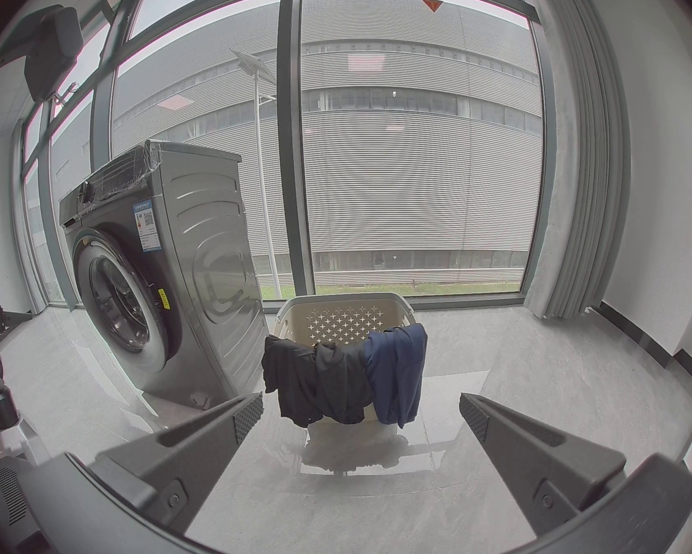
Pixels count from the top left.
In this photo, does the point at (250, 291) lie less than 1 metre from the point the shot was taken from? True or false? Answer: true
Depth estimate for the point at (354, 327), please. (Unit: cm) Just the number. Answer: 73.3
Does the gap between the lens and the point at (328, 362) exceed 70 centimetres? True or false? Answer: false
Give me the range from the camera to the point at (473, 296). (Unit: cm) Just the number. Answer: 125.3
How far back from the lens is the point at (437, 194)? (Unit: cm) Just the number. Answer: 106.1
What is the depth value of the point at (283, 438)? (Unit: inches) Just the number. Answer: 21.9
